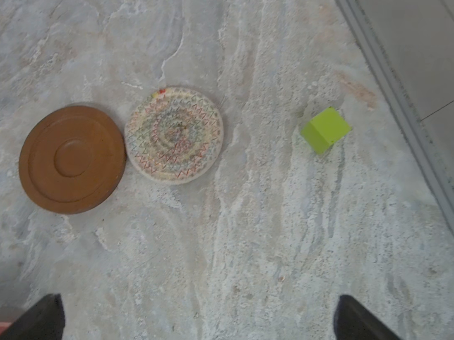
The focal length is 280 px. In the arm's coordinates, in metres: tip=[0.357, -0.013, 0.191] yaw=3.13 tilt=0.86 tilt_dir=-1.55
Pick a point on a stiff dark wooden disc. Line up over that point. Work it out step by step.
Stiff dark wooden disc: pixel (72, 160)
Spot straight below the gripper: (195, 288)
Error right in the image: about -0.128 m
Error up in the image: about 0.117 m
Image right, in the arm's axes = (cos(yaw), sin(yaw)) = (cos(3.13), sin(3.13)) = (-1.000, 0.012)
Image up, in the arm's axes = (-sin(yaw), cos(yaw)) = (-0.012, -1.000)
Move = error right * image right + error up * image up = -0.128 * (-1.000, 0.012) + 0.117 * (-0.012, -1.000) = (0.127, -0.119) m
Target = tip + move = (0.357, -0.013) + (0.127, -0.119) = (0.484, -0.132) m
Length of the move = sqrt(0.127^2 + (-0.119)^2) = 0.174 m
Already lined up (within 0.02 m)? 0.174 >= 0.02, so no
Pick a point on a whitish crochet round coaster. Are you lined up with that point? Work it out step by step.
Whitish crochet round coaster: pixel (174, 127)
Spot straight below the gripper: (195, 288)
Error right in the image: about -0.021 m
Error up in the image: about 0.151 m
Image right, in the arm's axes = (cos(yaw), sin(yaw)) = (cos(3.13), sin(3.13)) = (-1.000, 0.012)
Image up, in the arm's axes = (-sin(yaw), cos(yaw)) = (-0.012, -1.000)
Move = error right * image right + error up * image up = -0.021 * (-1.000, 0.012) + 0.151 * (-0.012, -1.000) = (0.019, -0.151) m
Target = tip + move = (0.357, -0.013) + (0.019, -0.151) = (0.376, -0.164) m
Length of the move = sqrt(0.019^2 + (-0.151)^2) = 0.152 m
Lined up (within 0.02 m)? 0.152 >= 0.02, so no
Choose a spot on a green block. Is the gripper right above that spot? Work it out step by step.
Green block: pixel (328, 127)
Spot straight below the gripper: (195, 288)
Error right in the image: about 0.134 m
Error up in the image: about 0.136 m
Image right, in the arm's axes = (cos(yaw), sin(yaw)) = (cos(3.13), sin(3.13)) = (-1.000, 0.012)
Image up, in the arm's axes = (-sin(yaw), cos(yaw)) = (-0.012, -1.000)
Move = error right * image right + error up * image up = 0.134 * (-1.000, 0.012) + 0.136 * (-0.012, -1.000) = (-0.136, -0.134) m
Target = tip + move = (0.357, -0.013) + (-0.136, -0.134) = (0.221, -0.147) m
Length of the move = sqrt((-0.136)^2 + (-0.134)^2) = 0.191 m
Lined up (within 0.02 m)? 0.191 >= 0.02, so no
